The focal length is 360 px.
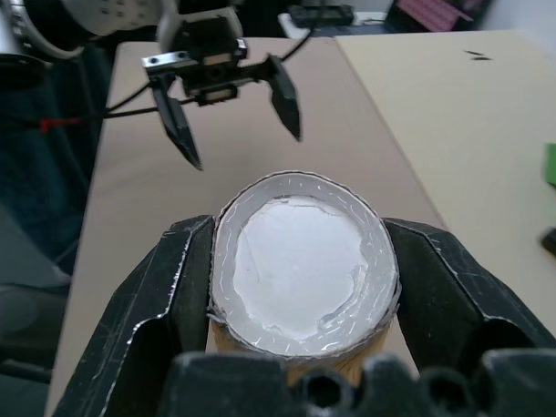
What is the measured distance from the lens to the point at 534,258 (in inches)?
14.77

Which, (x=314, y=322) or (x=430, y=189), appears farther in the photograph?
(x=430, y=189)

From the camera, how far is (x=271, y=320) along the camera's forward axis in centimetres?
8.4

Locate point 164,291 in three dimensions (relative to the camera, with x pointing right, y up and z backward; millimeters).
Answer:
(-20, -15, -63)

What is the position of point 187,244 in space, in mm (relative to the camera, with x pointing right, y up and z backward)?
(-20, -8, -77)

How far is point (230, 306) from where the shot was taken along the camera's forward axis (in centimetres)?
8.5

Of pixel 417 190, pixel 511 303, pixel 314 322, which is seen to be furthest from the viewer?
pixel 417 190

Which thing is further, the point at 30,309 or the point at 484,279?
the point at 30,309

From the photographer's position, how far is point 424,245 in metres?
0.078

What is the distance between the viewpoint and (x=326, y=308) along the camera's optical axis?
8.5cm

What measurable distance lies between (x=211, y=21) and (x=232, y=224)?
0.209 metres

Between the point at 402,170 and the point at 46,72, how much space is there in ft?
1.312

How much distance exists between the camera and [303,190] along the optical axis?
10.7cm

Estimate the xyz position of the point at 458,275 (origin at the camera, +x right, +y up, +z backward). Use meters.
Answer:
(0.033, -0.012, -0.065)

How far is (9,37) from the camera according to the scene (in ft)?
0.993

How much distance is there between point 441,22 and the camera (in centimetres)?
95.8

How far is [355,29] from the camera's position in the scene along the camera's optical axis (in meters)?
1.071

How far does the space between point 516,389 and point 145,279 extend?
0.203 feet

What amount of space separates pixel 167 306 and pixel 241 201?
1.93 inches

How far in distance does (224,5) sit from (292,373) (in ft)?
0.840

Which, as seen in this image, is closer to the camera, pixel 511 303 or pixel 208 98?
pixel 511 303

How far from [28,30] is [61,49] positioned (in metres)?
0.027

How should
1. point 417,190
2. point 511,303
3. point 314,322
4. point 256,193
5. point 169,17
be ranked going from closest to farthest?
1. point 511,303
2. point 314,322
3. point 256,193
4. point 169,17
5. point 417,190
